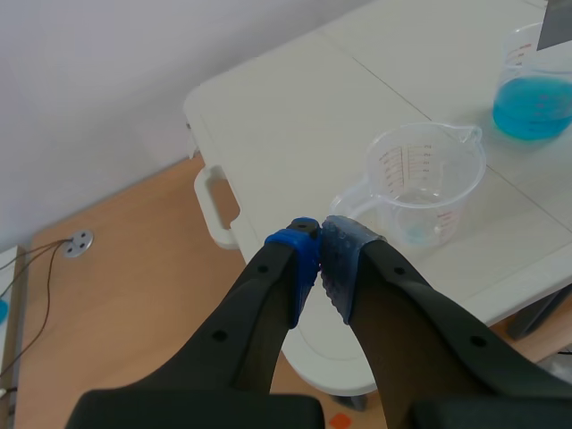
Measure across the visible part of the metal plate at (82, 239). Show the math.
Real size ≈ 7.1 cm
Opposite edges: (64, 255), (91, 232)
Size in pixels = √((91 - 64)² + (255 - 232)²) = 35 px
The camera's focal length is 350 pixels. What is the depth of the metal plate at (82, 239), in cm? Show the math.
Depth = focal length × real size / size in pixels = 350 × 7.1 / 35 = 71.0 cm
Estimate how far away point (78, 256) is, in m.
0.731
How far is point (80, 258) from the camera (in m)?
0.724
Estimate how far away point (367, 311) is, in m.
0.084
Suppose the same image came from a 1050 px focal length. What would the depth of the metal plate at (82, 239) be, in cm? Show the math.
Depth = focal length × real size / size in pixels = 1050 × 7.1 / 35 = 213.0 cm
